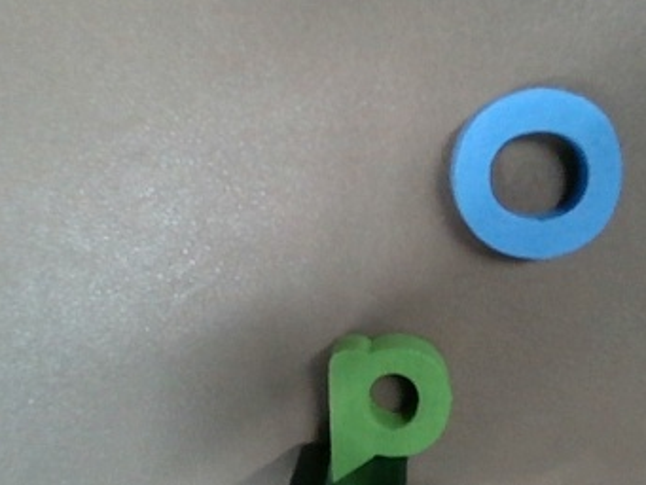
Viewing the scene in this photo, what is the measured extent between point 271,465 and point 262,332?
0.030 metres

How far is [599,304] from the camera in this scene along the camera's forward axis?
0.148 meters

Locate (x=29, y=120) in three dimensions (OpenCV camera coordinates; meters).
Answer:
(-0.058, -0.024, 0.151)

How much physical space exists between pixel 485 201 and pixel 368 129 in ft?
0.089

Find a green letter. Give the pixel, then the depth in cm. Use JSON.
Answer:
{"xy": [389, 406], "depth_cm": 15.6}

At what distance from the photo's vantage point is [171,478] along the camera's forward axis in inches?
6.49

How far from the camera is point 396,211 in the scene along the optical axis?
148 millimetres

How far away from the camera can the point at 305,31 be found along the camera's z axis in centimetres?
14.2

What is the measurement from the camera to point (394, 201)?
5.80 inches

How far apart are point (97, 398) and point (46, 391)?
1.1 cm

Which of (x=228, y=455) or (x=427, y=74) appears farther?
(x=228, y=455)

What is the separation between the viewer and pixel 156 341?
0.158m

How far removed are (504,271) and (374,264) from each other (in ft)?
0.088

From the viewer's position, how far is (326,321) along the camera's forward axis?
6.06 inches

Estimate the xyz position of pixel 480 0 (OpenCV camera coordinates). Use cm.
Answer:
(3.0, -4.6, 13.8)

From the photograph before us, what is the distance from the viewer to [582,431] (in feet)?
0.506
